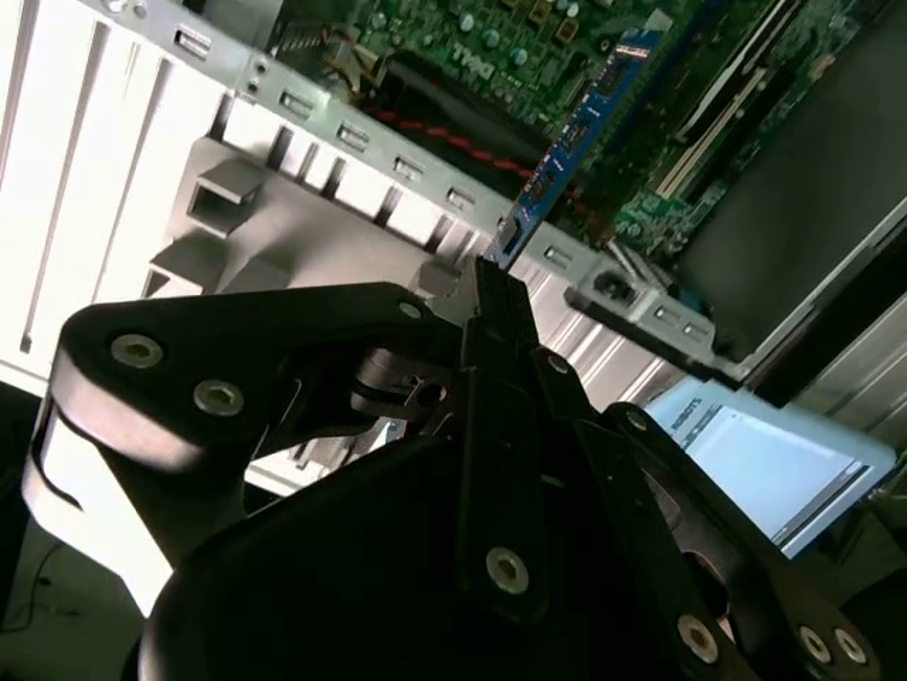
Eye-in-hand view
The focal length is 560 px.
1. Measure longest side of the blue board at pixel (574, 136).
around 3.3in
